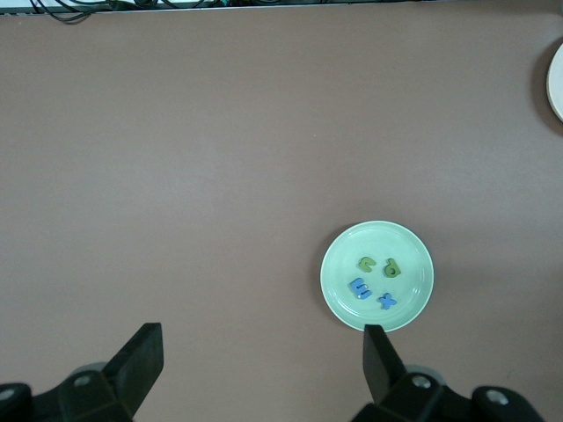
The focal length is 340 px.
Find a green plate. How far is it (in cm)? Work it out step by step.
Position in the image: (380, 241)
Endpoints: (320, 276), (433, 276)
Size in pixels = 433 - 320 = 113 px
True size: about 19.9 cm
Depth = focal length * true size / size in pixels = 340 * 19.9 / 113 = 59.9 cm
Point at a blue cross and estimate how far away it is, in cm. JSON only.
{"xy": [385, 299], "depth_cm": 61.6}
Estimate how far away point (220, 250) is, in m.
0.63
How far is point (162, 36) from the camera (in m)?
0.62
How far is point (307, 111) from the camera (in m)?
0.62
